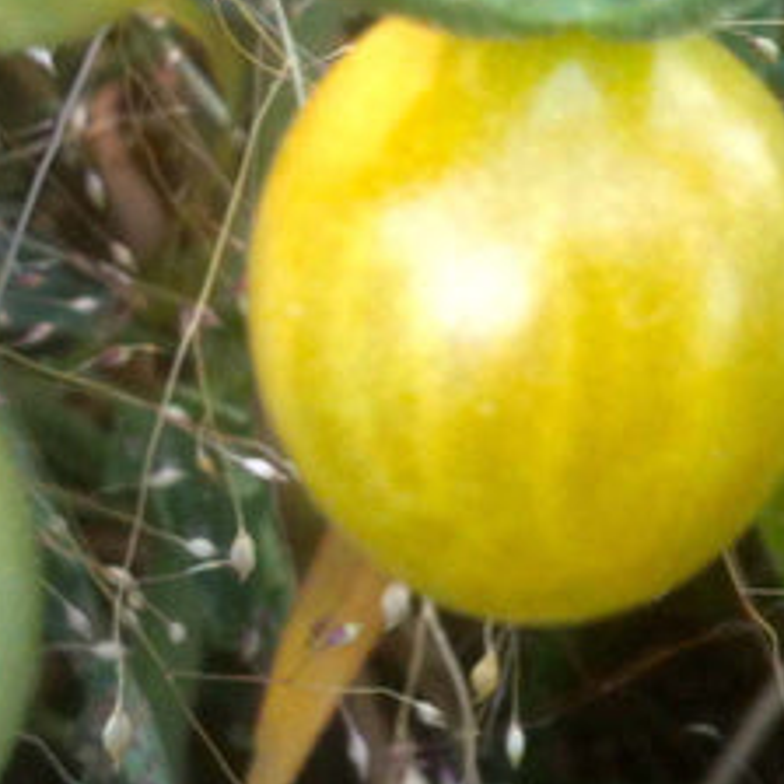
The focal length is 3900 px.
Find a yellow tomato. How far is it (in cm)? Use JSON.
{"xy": [544, 309], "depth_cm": 15.2}
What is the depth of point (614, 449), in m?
0.15
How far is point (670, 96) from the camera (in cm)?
15.6
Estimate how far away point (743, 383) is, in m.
0.16
